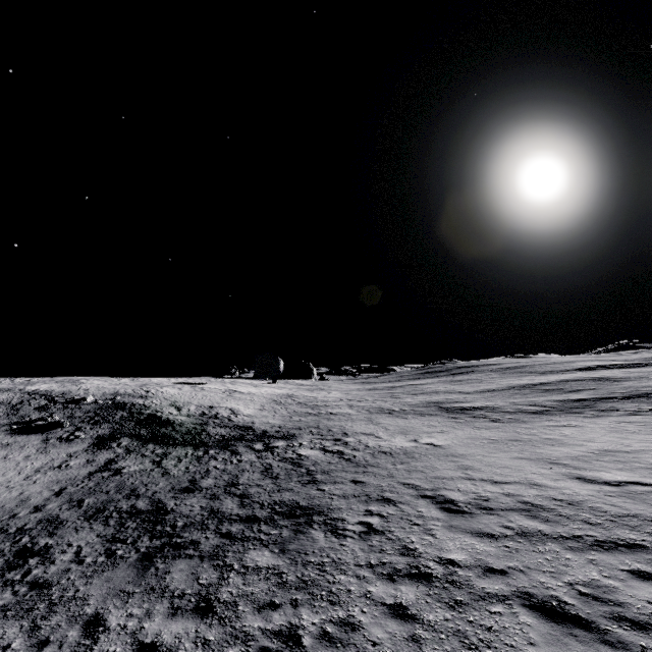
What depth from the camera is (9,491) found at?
16375 millimetres

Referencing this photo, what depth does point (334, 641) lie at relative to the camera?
4.90 m

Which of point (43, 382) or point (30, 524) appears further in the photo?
point (43, 382)

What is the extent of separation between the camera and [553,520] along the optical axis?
7.62 metres

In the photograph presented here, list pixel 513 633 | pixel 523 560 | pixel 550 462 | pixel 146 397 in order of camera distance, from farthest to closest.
pixel 146 397 → pixel 550 462 → pixel 523 560 → pixel 513 633

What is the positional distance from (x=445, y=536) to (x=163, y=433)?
81.6 ft

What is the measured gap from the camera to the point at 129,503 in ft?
43.6

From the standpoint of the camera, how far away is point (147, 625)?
19.3 feet

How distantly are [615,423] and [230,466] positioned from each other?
20.5m

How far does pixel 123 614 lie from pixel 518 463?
12.7m

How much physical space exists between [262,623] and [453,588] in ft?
11.0

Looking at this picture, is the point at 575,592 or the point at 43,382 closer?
the point at 575,592

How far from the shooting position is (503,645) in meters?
4.41

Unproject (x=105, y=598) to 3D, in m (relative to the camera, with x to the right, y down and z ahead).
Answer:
(-4.72, 5.83, 6.97)

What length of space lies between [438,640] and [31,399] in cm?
4474

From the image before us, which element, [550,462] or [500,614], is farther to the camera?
[550,462]

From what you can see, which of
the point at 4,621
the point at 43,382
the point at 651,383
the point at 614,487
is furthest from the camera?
the point at 43,382

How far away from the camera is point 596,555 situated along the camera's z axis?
609 centimetres

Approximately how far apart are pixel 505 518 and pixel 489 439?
9465mm

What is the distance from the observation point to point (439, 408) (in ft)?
93.8

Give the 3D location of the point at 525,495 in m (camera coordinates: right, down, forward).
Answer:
(5.63, 4.79, 9.21)

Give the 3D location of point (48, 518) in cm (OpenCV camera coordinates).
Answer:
(-1093, 756, 1284)

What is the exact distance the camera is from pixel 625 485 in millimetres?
9125
